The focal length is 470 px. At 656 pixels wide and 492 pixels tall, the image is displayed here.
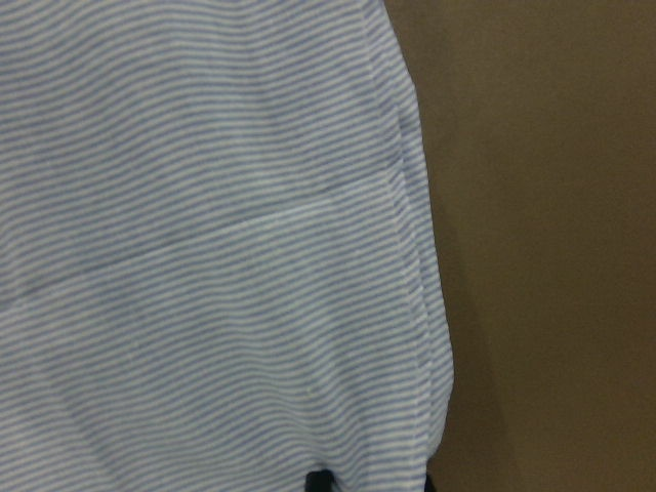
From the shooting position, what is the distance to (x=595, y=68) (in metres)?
0.156

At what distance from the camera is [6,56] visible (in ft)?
0.439

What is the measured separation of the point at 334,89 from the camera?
142mm

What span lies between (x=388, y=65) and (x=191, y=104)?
0.059 metres

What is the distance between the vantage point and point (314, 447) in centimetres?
14.6

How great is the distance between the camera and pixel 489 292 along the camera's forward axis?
0.153 metres

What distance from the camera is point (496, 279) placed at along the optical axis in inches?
6.04

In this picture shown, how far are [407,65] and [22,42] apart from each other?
0.374 feet

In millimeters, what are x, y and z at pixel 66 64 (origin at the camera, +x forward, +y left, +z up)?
(134, 74, 51)

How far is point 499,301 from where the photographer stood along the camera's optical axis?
0.503ft

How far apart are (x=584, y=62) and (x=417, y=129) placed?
6.3 centimetres

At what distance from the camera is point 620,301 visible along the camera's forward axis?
15.5 centimetres

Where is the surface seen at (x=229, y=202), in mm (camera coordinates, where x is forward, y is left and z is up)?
(137, 29, 12)

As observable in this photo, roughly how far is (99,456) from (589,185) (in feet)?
0.583

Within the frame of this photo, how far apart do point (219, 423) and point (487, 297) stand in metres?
0.093

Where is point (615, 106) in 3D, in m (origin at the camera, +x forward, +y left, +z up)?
(0.156, -0.095, 0.046)

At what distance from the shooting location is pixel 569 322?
154 mm

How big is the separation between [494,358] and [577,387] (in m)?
0.029
